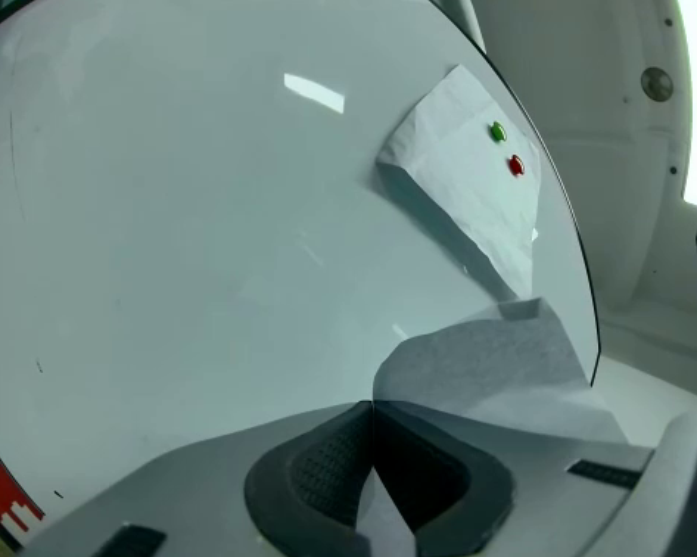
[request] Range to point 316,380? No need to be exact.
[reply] about 0.11 metres
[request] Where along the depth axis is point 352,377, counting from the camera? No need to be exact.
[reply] about 0.12 metres
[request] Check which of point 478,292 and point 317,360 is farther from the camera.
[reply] point 478,292
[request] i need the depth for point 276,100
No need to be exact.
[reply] about 0.12 metres
